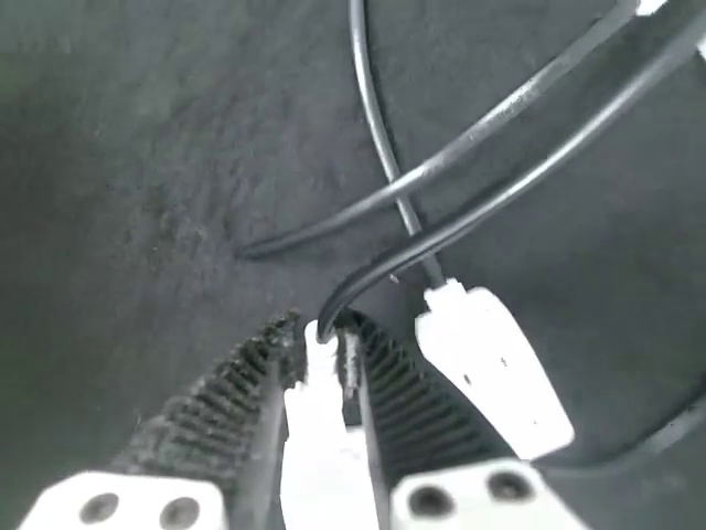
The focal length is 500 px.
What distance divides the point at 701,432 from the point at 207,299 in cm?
17.4

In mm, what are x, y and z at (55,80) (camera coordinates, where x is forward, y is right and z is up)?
(153, -88, 54)

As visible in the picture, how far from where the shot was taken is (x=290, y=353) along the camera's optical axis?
0.396 feet

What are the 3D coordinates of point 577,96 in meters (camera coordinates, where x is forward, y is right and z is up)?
(0.148, 0.068, 0.048)

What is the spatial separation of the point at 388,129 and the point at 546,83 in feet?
0.154

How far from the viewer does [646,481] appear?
0.578ft

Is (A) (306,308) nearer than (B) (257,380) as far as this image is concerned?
No

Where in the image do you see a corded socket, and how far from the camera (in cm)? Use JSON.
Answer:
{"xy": [314, 431], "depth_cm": 13.5}

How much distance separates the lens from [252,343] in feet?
0.390

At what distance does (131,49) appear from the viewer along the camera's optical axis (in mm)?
150

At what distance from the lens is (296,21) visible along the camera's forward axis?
5.75 inches

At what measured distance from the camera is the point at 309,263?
16.3 centimetres

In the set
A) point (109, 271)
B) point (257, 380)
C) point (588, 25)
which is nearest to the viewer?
point (257, 380)

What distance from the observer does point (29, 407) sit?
0.587ft

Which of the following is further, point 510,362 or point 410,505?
point 510,362

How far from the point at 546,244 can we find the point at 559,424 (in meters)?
0.056

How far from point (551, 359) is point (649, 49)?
0.098 m

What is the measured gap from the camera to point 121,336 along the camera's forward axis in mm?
171
